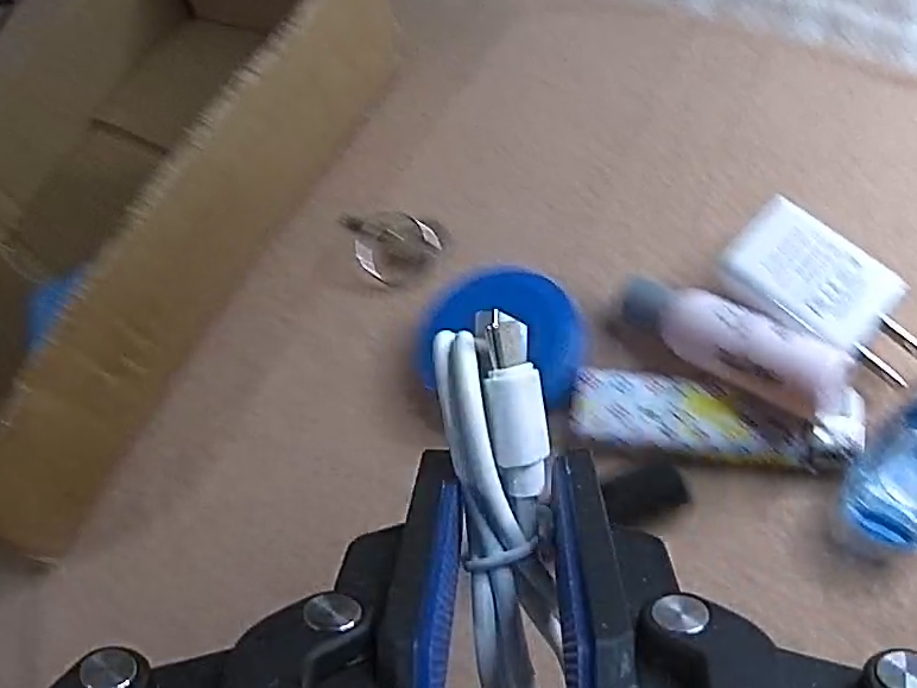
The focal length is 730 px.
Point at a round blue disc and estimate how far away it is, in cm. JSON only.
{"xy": [531, 297], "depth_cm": 22.3}
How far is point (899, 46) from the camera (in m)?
0.264
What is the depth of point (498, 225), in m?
0.255
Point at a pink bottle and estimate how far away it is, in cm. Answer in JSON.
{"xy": [795, 372], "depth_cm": 17.6}
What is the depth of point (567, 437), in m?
0.213
